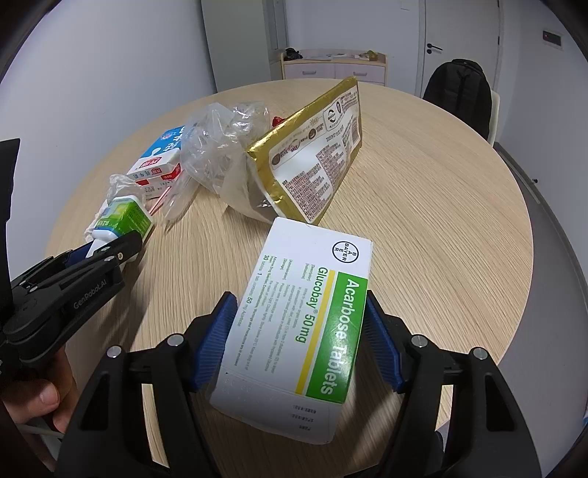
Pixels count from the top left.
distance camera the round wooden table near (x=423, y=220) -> 160mm
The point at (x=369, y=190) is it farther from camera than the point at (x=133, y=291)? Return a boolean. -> True
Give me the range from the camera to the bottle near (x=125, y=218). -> 142mm
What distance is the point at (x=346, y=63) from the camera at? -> 1247mm
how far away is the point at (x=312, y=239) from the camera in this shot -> 125mm
